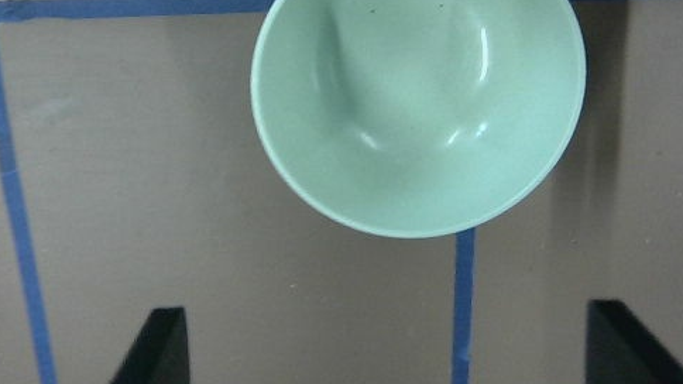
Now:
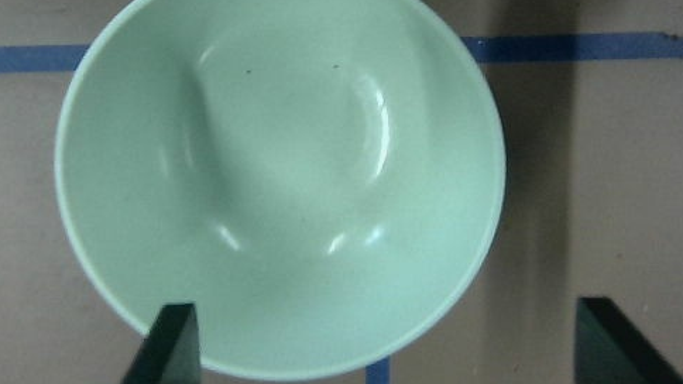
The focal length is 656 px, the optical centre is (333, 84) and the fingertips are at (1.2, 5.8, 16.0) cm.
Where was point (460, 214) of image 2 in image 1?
[545, 115]
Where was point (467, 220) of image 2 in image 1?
[551, 120]
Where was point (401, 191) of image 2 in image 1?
[494, 100]
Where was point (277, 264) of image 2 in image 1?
[394, 159]
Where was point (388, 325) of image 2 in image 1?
[485, 200]
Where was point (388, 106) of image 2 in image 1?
[485, 35]
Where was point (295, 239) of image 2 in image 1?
[407, 140]
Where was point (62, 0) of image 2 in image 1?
out of view
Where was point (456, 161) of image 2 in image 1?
[543, 75]
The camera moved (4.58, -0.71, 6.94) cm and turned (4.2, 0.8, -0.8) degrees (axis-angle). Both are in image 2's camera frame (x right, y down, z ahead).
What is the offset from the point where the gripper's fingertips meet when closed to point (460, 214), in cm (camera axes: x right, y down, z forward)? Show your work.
Same point in image 1: (545, 115)
Lens distortion: small
With the camera's turn undone = (545, 115) rotated by (-4.2, -0.8, 0.8) degrees = (535, 166)
Shift in x = 535 − 460 = 75 px
Pixels from centre = 535 − 333 = 202 px
Depth = (focal length × move right − pixels from centre × move ahead) ÷ shift = (656 × 4.58 − 202 × 6.94) ÷ 75 = (3004.48 − 1401.88) ÷ 75 = 1602.6 ÷ 75 = 21.4 cm
Right of the camera = (x − centre x) × depth ÷ focal length = (460 − 333) × 21.4 ÷ 656 = 4.1 cm
Down from the camera = (y − centre y) × depth ÷ focal length = (214 − 84) × 21.4 ÷ 656 = 4.2 cm
Offset = (right, down, depth) − fingertips = (4.1, 4.2, 21.4) − (1.2, 5.8, 16.0) = (2.9, -1.6, 5.4) cm
Between the fingers? no
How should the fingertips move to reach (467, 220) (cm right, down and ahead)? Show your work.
Same point in image 1: (551, 120)
Lens distortion: small
With the camera's turn undone = (551, 120) rotated by (-4.2, -0.8, 0.8) degrees = (541, 171)
Shift in x = 541 − 467 = 74 px
Pixels from centre = 541 − 333 = 208 px
Depth = (focal length × move right − pixels from centre × move ahead) ÷ shift = (656 × 4.58 − 208 × 6.94) ÷ 74 = (3004.48 − 1443.52) ÷ 74 = 1560.96 ÷ 74 = 21.1 cm
Right of the camera = (x − centre x) × depth ÷ focal length = (467 − 333) × 21.1 ÷ 656 = 4.3 cm
Down from the camera = (y − centre y) × depth ÷ focal length = (220 − 84) × 21.1 ÷ 656 = 4.4 cm
Offset = (right, down, depth) − fingertips = (4.3, 4.4, 21.1) − (1.2, 5.8, 16.0) = (3.1, -1.4, 5.1) cm
Between the fingers? no
